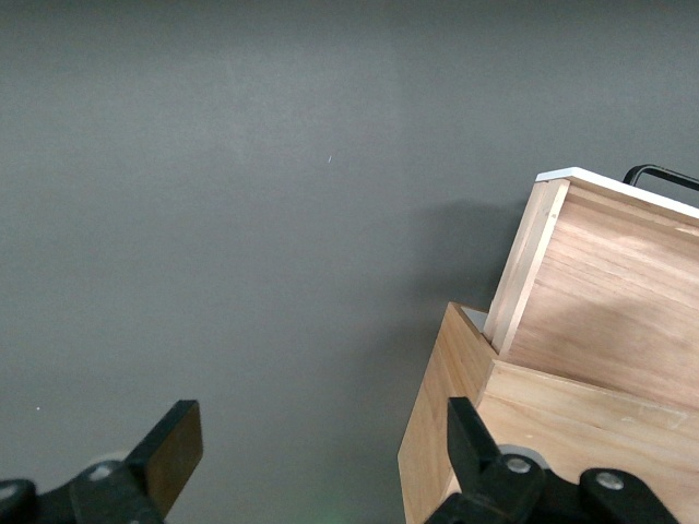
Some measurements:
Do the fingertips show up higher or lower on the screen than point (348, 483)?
higher
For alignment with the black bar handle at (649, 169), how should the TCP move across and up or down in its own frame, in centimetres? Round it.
31 cm right and 14 cm up
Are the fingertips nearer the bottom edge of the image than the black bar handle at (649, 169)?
yes
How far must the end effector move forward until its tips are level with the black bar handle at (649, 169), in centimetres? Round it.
~27 cm
